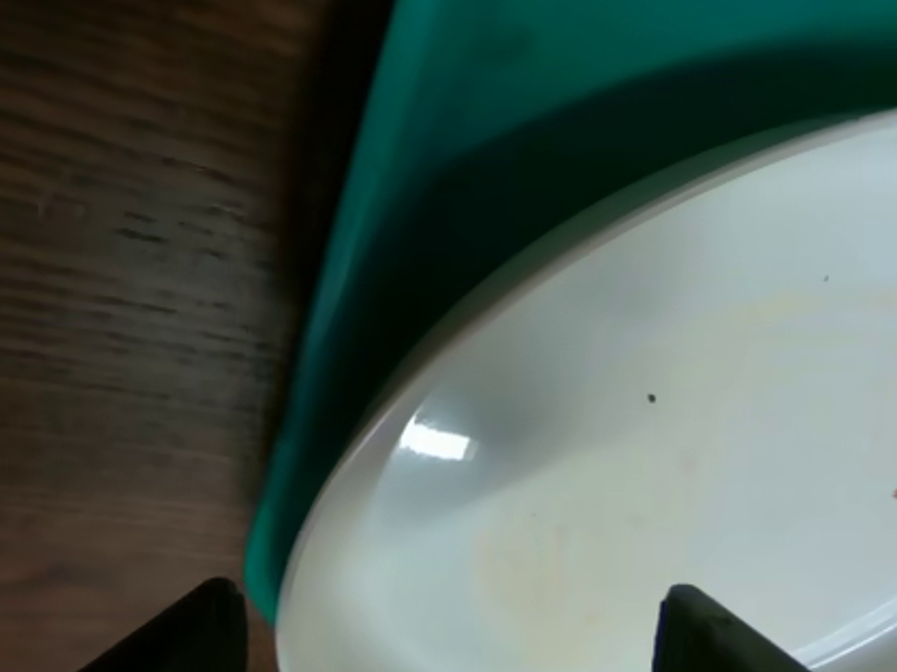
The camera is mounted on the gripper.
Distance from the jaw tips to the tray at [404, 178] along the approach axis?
1in or so.
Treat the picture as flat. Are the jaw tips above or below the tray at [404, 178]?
In the picture, the jaw tips are below the tray at [404, 178].
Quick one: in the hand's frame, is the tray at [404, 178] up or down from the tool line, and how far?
The gripper should go 2in up.
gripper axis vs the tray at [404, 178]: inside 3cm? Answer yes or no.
no
